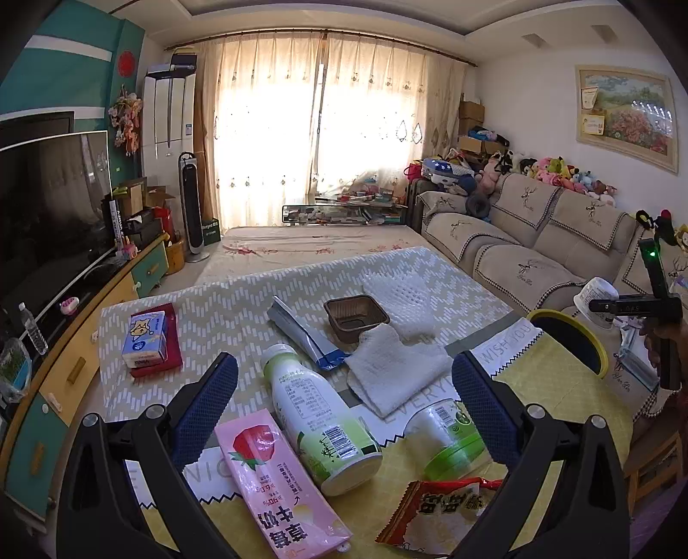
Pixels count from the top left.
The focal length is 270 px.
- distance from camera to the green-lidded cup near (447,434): 16 centimetres.
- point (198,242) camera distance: 217 centimetres.
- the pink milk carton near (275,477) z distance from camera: 14 centimetres.
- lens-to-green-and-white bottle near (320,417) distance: 17 centimetres.
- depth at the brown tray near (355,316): 34 centimetres.
